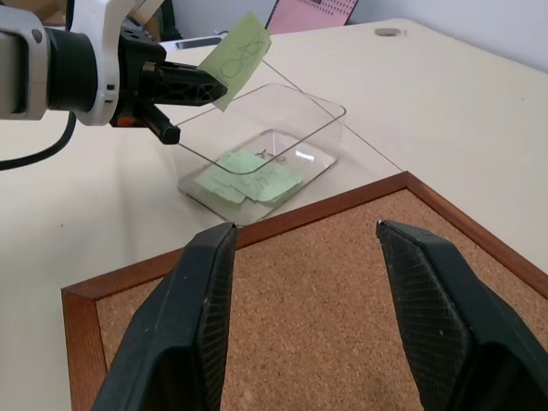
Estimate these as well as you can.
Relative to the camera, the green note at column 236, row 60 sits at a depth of 29.4 cm.
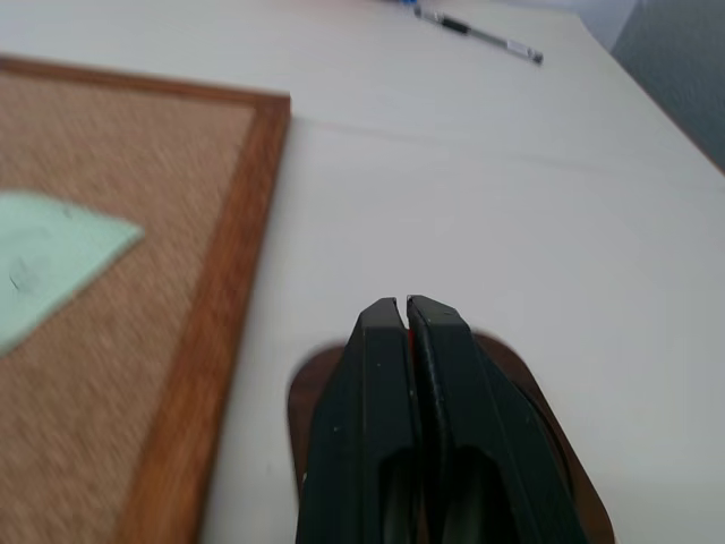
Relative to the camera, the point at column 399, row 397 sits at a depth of 6.4 cm.
